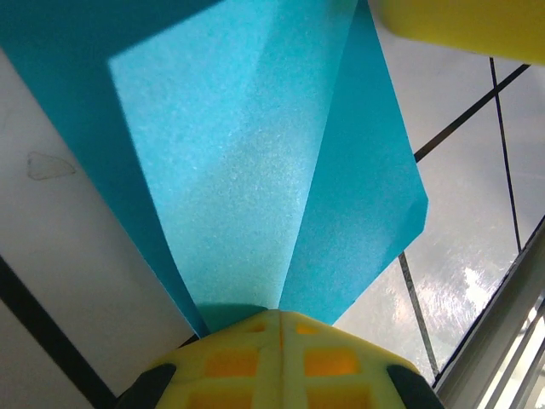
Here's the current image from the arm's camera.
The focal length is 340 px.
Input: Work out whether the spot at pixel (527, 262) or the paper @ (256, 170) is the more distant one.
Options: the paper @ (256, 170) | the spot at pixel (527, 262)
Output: the spot at pixel (527, 262)
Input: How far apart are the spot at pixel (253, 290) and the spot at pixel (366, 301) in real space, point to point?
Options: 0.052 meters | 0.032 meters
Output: 0.052 meters
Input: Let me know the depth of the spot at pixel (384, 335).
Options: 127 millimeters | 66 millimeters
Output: 127 millimeters
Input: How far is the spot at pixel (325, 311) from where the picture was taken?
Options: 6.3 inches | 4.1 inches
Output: 4.1 inches
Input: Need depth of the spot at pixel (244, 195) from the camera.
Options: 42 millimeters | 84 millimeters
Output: 84 millimeters
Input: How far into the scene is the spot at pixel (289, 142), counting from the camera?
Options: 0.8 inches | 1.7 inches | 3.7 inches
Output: 3.7 inches
